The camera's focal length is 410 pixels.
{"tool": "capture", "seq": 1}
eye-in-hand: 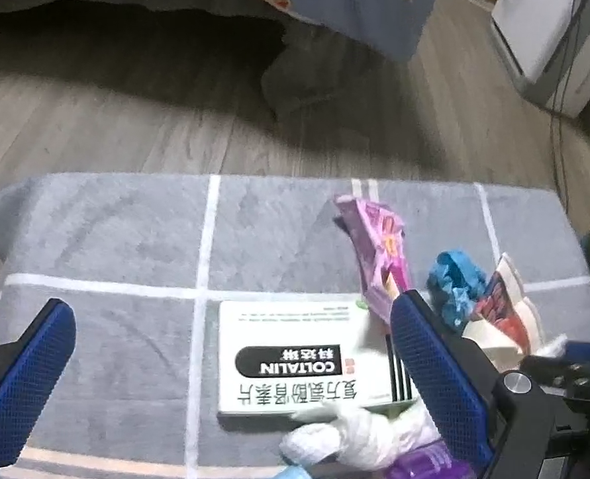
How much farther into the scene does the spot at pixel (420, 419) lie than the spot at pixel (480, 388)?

Around 16.0 cm.

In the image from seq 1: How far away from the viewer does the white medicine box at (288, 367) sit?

Around 23.5 cm.

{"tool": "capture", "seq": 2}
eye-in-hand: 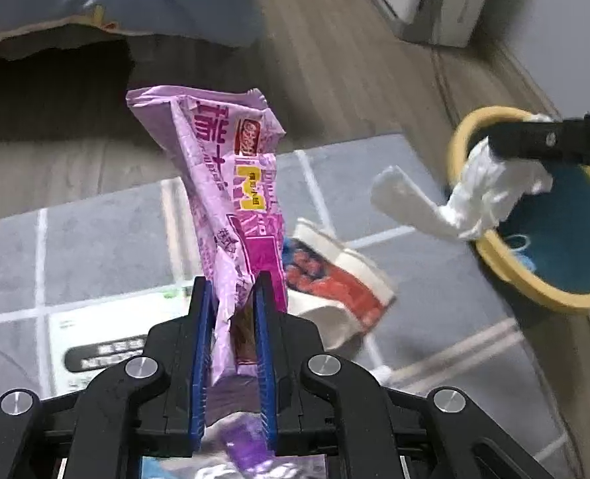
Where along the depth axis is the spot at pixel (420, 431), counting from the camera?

Around 6.9 cm.

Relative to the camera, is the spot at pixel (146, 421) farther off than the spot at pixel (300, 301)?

No.

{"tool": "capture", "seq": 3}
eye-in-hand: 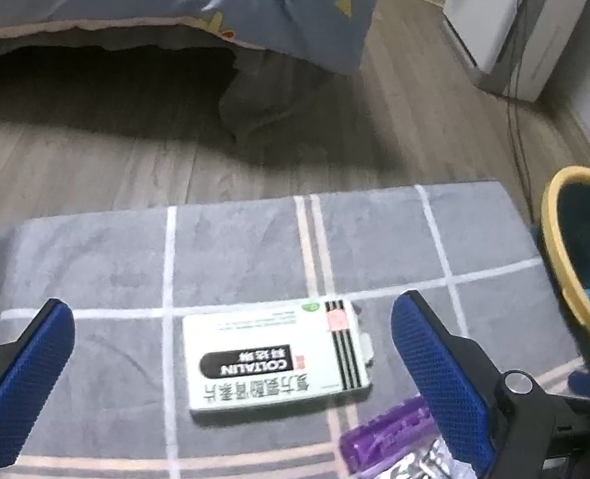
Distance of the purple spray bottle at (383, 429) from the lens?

Around 25.6 cm.

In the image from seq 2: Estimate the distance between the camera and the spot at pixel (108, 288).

Around 29.5 cm.

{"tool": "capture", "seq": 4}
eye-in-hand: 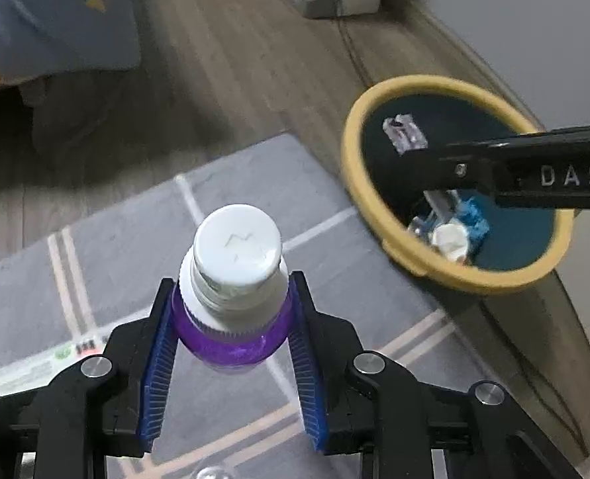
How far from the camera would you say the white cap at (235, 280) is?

Around 8.4 cm.

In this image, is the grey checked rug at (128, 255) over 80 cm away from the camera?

No.

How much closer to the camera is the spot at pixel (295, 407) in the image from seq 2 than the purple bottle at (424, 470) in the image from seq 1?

13.3 cm.

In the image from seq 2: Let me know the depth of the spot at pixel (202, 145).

Around 14.3 cm.

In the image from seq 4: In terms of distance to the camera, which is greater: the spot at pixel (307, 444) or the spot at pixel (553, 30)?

The spot at pixel (553, 30).

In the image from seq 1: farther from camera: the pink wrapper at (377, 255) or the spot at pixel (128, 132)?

The spot at pixel (128, 132).

